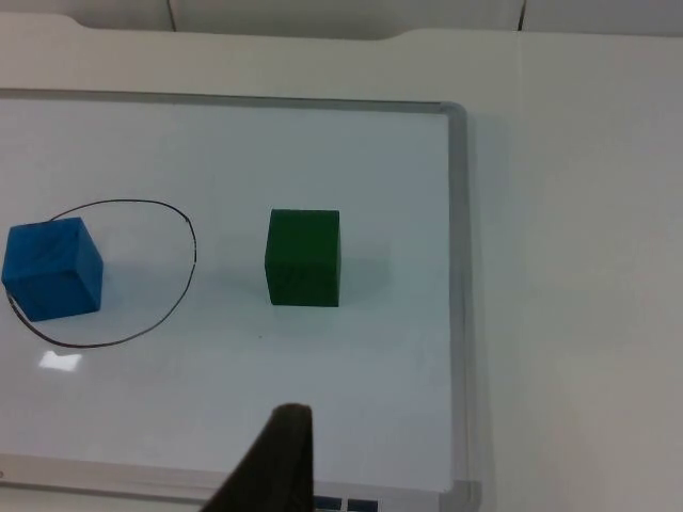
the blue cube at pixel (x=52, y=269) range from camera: 17.0 inches
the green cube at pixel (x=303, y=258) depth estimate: 16.9 inches
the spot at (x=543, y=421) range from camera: 16.1 inches
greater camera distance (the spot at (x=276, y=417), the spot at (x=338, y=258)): the spot at (x=338, y=258)
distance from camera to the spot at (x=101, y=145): 23.4 inches
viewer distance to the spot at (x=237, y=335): 17.9 inches
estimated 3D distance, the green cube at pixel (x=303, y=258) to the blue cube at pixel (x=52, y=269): 6.5 inches
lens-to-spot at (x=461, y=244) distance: 19.7 inches
